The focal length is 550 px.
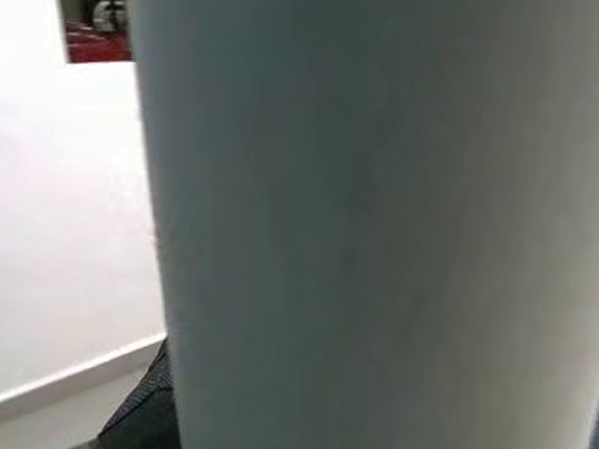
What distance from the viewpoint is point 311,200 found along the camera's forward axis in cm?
5.0

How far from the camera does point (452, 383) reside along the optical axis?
5.2 cm

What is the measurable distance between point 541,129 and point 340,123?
0.017m

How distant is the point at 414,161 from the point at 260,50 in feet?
0.054

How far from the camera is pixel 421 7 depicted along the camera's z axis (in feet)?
0.148

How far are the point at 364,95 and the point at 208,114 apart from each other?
0.047 feet

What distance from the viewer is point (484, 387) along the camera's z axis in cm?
5.3

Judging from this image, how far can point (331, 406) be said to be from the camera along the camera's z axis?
0.054 metres

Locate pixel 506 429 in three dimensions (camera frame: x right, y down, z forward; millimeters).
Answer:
(21, 20, 54)

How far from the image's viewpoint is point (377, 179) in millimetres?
49

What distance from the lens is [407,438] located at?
0.054m

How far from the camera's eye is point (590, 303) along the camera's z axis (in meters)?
0.053

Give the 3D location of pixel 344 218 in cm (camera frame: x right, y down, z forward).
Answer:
(0.4, -0.1, 5.0)

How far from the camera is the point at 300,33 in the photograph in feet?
0.154

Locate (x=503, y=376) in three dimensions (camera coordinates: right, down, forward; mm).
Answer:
(20, 15, 53)

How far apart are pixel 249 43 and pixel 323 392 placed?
3.4 centimetres

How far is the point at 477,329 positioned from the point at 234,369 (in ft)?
0.080
